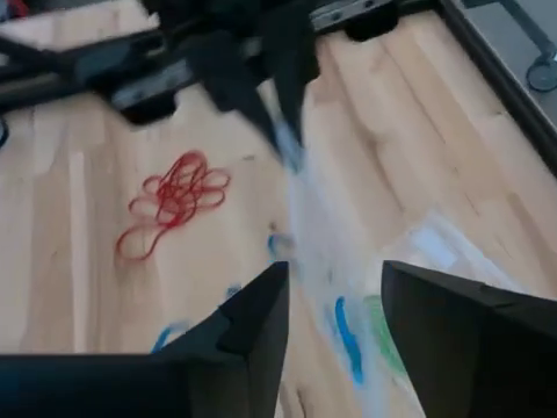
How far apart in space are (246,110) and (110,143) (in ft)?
1.117

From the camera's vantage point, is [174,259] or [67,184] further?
[67,184]

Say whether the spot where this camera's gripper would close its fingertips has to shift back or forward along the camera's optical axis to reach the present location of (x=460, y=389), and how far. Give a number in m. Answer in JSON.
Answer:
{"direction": "back", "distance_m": 0.044}

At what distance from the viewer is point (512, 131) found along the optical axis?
438mm

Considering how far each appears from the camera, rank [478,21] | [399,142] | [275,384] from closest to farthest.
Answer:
1. [275,384]
2. [399,142]
3. [478,21]

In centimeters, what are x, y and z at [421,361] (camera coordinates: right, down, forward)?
(3.1, 3.3, 8.0)

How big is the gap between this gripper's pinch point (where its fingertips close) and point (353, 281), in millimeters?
276

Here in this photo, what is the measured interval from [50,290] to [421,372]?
41.6 centimetres

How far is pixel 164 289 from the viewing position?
387 mm

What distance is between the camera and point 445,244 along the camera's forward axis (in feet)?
1.253

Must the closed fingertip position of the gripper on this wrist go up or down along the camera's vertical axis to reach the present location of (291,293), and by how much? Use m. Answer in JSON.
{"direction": "down", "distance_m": 0.064}

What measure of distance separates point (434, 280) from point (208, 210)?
14.05 inches

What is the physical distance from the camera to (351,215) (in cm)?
40.5

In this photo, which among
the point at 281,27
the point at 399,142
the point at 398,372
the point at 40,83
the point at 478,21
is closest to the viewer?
the point at 281,27

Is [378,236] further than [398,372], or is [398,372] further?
[378,236]

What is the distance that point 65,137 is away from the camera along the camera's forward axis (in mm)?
489

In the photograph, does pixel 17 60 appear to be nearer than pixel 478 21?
Yes

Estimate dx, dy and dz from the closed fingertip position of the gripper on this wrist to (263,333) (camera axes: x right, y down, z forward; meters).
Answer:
(-0.019, 0.003, -0.042)

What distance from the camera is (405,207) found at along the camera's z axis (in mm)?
404

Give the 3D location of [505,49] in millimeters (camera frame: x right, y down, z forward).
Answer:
(906, -637, 1447)

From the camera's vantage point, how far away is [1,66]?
0.528m

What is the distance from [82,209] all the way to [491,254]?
447 millimetres

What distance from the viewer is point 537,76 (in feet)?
4.252

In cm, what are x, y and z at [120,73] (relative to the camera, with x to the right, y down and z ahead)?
(-8.5, -7.3, 20.8)

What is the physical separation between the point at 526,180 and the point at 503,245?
0.090m

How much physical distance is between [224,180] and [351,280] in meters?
0.182

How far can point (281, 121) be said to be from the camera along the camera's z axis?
0.193 metres
